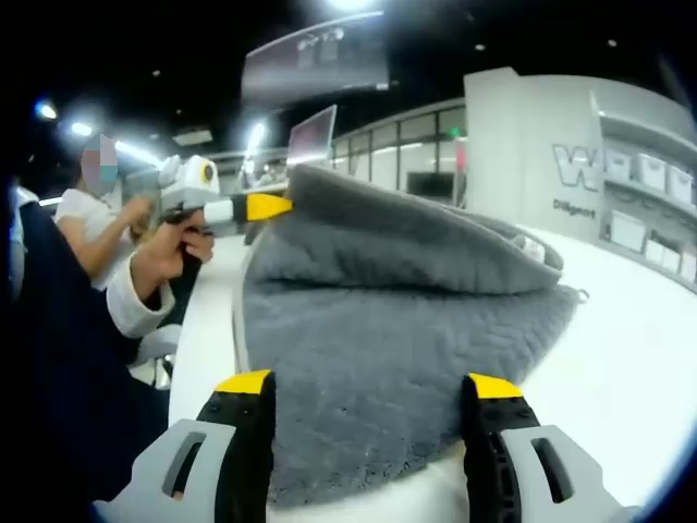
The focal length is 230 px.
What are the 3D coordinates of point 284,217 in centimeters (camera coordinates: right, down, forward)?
(-8.0, -5.5, 22.2)

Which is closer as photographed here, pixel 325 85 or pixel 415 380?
pixel 415 380

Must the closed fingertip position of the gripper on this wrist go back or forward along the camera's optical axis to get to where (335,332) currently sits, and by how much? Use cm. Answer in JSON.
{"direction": "forward", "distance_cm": 2.6}

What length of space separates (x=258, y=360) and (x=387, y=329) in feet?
0.292

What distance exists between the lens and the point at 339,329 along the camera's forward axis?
6.22 inches

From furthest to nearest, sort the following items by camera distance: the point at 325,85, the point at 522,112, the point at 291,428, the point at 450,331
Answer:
the point at 522,112, the point at 325,85, the point at 450,331, the point at 291,428

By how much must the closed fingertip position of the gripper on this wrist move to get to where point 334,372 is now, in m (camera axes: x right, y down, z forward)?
(-0.027, 0.001, -0.009)

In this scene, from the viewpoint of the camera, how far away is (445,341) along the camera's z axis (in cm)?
14.1

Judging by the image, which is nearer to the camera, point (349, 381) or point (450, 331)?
point (349, 381)

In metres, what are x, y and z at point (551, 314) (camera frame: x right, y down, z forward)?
(0.179, 0.041, 0.161)

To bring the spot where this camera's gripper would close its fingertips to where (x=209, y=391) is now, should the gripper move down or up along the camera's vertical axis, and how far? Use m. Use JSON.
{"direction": "down", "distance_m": 0.020}

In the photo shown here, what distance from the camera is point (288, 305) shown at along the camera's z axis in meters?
0.188

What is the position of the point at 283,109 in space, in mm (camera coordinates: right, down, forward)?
(-286, -586, 648)

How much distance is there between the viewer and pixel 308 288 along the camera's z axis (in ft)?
0.721

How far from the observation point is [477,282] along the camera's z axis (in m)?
0.207

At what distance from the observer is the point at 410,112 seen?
344.7 cm

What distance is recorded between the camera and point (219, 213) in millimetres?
198

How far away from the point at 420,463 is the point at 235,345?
0.482 ft

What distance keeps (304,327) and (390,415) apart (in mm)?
92

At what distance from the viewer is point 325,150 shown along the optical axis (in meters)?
0.607

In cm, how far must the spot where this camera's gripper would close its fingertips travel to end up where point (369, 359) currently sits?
0.8

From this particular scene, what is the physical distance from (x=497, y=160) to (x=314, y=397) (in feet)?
9.578

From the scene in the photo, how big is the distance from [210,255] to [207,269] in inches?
3.38

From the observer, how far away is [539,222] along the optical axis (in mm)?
1980

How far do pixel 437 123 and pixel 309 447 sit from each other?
431.1cm

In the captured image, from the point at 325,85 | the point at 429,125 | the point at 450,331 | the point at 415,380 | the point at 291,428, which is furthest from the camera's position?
the point at 429,125

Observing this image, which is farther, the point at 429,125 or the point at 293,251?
the point at 429,125
